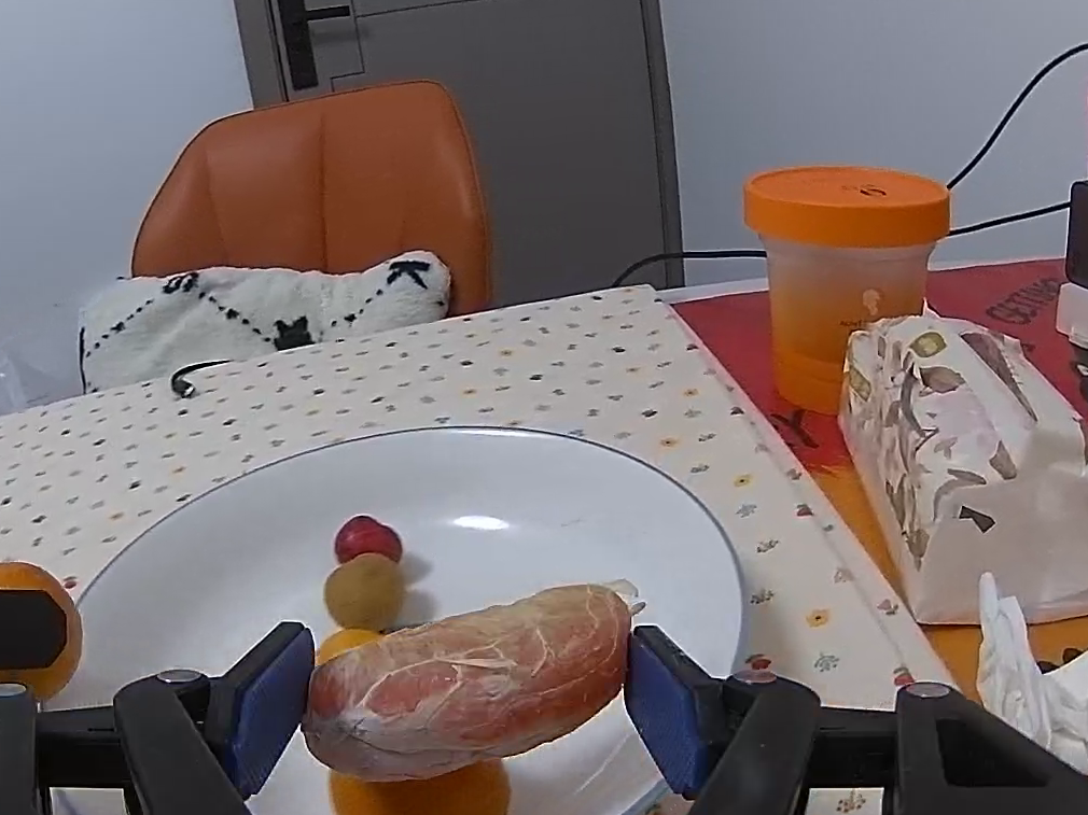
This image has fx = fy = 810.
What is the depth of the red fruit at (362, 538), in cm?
28.7
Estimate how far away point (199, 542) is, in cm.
28.1
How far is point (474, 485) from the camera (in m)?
0.298
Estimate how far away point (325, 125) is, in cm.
93.3
